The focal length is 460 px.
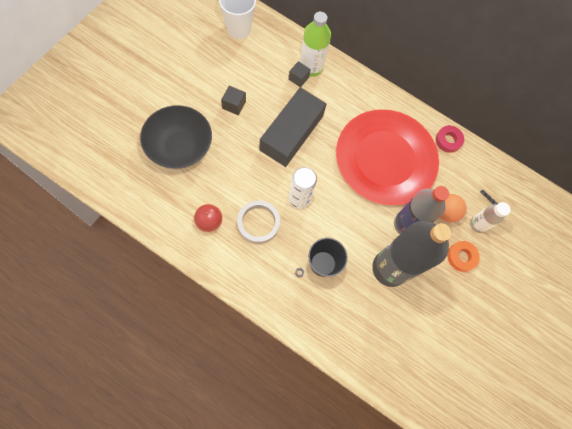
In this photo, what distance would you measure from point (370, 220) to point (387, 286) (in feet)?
0.524

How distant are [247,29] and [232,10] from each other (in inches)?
2.67

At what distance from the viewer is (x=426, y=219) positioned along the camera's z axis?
3.080 ft

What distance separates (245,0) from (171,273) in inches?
43.34

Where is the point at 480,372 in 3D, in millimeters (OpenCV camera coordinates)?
(429, 348, 990)

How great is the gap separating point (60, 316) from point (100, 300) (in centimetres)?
15.3

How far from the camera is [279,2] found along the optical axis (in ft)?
5.761

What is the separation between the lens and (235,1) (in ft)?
3.867

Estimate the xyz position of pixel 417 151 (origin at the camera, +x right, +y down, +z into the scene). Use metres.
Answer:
(0.333, -0.158, 1.141)

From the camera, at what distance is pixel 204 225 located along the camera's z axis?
1.003m

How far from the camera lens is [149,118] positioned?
3.526ft

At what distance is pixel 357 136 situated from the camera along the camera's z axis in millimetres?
1141

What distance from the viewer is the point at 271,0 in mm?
1771

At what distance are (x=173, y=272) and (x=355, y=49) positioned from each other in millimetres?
1127

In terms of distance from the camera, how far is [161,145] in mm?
1103

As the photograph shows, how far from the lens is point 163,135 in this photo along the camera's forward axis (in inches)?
43.75

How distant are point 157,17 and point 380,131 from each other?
66.3 centimetres

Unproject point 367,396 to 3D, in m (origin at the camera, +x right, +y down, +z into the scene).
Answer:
(0.173, 0.386, 0.962)
